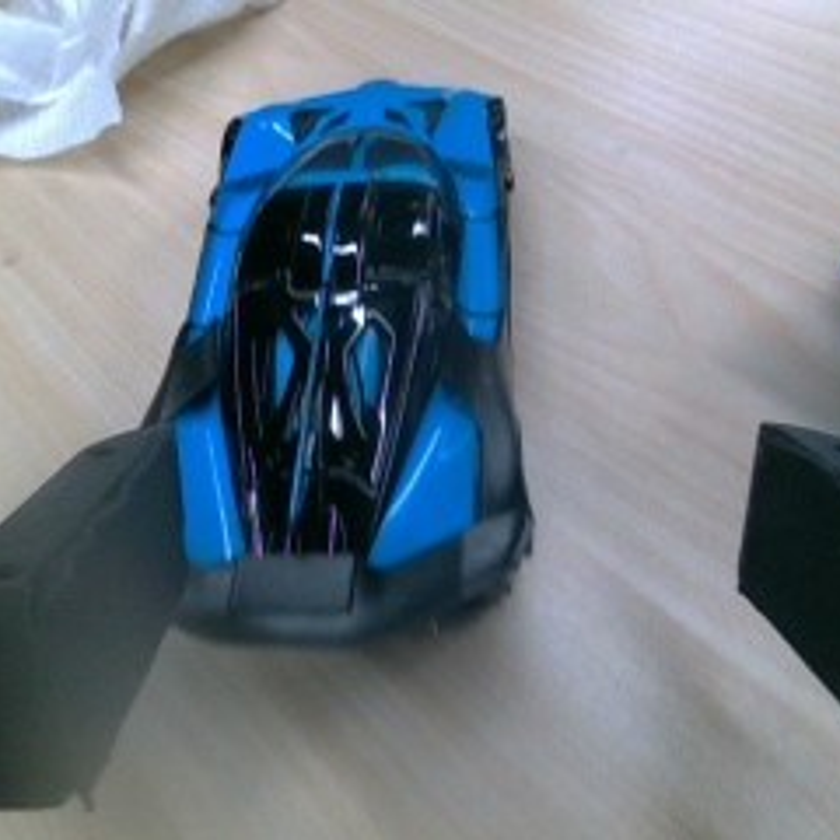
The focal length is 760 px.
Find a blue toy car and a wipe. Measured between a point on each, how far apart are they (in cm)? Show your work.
Blue toy car: pixel (334, 393), depth ≈ 12.5 cm
Wipe: pixel (29, 61), depth ≈ 21.7 cm
Difference in the image plane ≈ 13.8 cm
Depth difference = 21.7 - 12.5 = 9.2 cm
Straight-line distance = sqrt(difference in the image plane^2 + depth difference^2) = sqrt(13.8^2 + 9.2^2) = 16.6 cm
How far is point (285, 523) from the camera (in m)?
0.12
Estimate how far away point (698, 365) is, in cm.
15.4
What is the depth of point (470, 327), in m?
0.13
